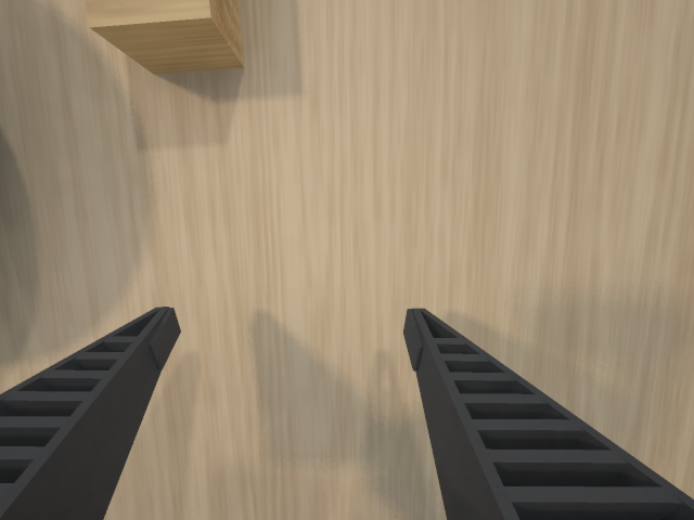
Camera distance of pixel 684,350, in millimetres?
approx. 140 mm

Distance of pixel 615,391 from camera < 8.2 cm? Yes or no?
no

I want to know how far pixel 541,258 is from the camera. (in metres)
approx. 0.132 m

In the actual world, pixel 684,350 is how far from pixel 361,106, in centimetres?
approx. 15.3 cm

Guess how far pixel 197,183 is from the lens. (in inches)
approx. 4.8 in

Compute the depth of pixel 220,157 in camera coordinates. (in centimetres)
approx. 12.2 cm

